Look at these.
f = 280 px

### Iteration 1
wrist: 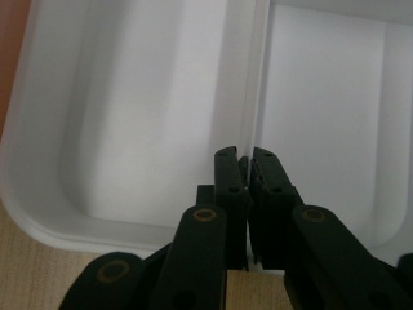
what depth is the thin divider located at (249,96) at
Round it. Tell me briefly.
It's roughly 12 cm from the lens.
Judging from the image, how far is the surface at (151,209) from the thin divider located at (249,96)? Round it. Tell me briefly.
The distance is about 6 cm.

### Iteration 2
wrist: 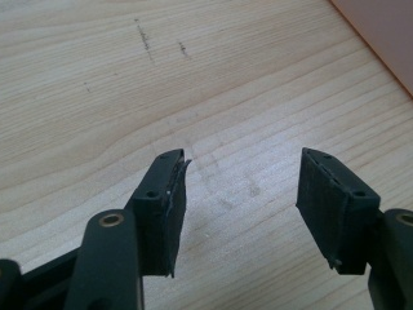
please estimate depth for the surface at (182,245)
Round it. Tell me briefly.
The depth is 13 cm.
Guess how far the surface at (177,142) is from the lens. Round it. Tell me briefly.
I'd estimate 15 cm.

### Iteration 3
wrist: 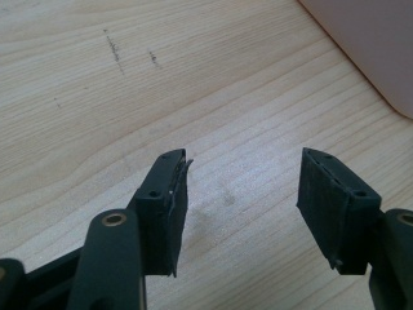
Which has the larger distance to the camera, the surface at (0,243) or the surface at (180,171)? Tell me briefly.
Looks like the surface at (0,243).
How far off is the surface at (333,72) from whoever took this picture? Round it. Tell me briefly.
The surface at (333,72) sits about 17 cm away.
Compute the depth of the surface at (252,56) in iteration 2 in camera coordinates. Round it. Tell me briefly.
It's roughly 18 cm from the lens.
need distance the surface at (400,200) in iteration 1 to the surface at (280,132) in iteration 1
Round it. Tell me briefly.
Roughly 6 cm.
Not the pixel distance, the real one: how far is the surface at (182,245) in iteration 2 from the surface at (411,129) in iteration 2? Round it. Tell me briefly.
Roughly 14 cm in a straight line.
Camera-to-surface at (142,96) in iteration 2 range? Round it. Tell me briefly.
About 17 cm from the camera.
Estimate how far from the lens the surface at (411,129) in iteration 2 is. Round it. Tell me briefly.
Approximately 15 cm.
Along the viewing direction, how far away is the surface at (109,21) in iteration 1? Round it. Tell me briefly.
Depth: 12 cm.
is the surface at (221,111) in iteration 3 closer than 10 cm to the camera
nope
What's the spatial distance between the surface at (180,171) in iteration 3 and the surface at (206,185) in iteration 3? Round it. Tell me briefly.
Around 6 cm.
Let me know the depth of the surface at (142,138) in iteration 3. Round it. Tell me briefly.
16 cm from the camera.
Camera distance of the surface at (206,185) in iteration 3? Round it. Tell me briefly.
That's 15 cm.
